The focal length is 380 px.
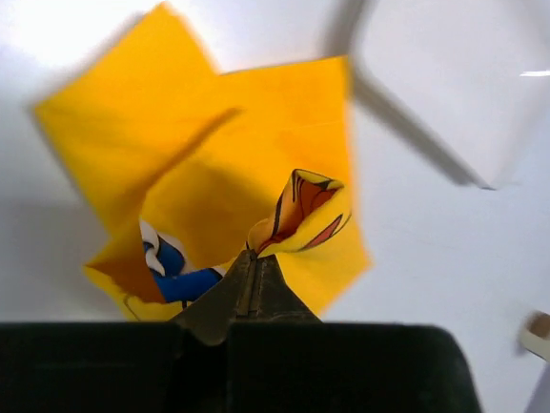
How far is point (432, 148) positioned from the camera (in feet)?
1.158

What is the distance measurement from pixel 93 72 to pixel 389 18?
0.710 ft

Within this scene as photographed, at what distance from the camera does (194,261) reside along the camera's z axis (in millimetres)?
238

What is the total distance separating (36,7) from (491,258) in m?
0.513

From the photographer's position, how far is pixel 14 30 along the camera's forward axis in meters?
0.176

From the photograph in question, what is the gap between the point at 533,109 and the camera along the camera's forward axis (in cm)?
42.5

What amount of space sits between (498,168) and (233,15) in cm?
33.1

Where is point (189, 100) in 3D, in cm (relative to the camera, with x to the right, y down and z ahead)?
(-5.0, -6.1, 21.7)

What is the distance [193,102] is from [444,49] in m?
0.233

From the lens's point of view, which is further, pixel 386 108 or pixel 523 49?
pixel 523 49

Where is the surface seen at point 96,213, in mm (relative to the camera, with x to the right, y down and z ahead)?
(-103, 4, 213)

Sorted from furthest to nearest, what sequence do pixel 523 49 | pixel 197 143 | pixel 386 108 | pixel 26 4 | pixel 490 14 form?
pixel 523 49 > pixel 490 14 > pixel 386 108 > pixel 197 143 > pixel 26 4

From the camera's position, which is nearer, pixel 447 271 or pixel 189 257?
pixel 189 257

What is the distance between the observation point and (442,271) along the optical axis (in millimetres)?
423

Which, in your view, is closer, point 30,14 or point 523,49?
point 30,14

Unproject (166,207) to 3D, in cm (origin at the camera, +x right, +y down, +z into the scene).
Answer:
(-6.5, 0.1, 22.3)

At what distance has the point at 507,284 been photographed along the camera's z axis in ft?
1.700

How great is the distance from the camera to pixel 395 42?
295 millimetres

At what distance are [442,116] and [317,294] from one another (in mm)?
200

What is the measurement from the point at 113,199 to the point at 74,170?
26 mm

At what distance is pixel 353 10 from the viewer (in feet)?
0.877

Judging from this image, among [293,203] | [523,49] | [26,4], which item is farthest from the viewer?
[523,49]

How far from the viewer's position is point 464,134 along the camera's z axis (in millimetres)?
372
